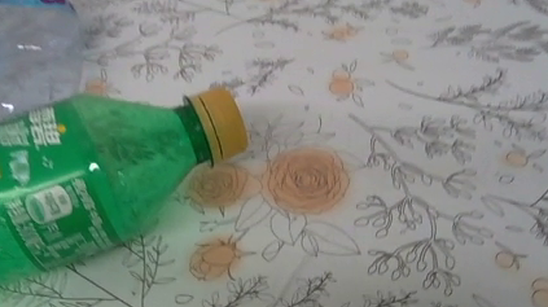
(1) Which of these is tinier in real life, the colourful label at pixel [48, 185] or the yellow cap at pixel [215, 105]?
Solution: The yellow cap.
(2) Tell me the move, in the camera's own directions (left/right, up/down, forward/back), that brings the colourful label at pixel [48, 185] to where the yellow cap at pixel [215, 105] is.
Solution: 5.4 cm to the right, 3.1 cm up, 3.5 cm forward.
